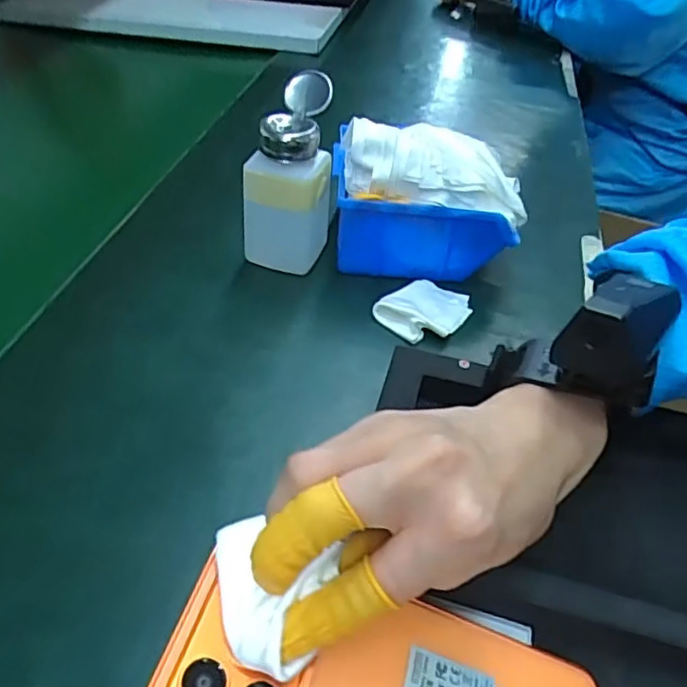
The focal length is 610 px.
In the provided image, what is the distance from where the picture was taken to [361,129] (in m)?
0.415

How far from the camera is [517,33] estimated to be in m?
0.875

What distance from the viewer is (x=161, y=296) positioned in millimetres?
412

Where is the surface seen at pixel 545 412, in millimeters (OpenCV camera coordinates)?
(86, 30, 259)

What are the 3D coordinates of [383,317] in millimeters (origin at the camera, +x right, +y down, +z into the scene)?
(28, -18, 417)

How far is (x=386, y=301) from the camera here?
1.385ft

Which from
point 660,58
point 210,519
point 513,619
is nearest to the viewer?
point 513,619

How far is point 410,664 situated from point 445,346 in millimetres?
218

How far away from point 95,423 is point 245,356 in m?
0.098

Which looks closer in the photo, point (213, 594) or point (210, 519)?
point (213, 594)

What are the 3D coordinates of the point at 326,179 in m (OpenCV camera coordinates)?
(-0.012, -0.113, 0.420)

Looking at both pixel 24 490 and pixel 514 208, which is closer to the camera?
pixel 24 490

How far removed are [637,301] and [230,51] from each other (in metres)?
0.678

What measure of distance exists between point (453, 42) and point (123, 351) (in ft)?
2.223

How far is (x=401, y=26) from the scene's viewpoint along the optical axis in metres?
0.857

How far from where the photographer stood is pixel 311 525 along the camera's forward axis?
19.2 cm

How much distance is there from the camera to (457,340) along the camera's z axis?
412 mm

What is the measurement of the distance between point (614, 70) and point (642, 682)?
0.873 meters

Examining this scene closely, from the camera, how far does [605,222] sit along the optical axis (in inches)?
39.41

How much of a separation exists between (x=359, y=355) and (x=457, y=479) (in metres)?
0.201

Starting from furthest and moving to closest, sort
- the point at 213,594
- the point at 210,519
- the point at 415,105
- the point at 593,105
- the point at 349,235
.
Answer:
the point at 593,105, the point at 415,105, the point at 349,235, the point at 210,519, the point at 213,594

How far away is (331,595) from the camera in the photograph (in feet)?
0.681

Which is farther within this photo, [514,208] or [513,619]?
[514,208]
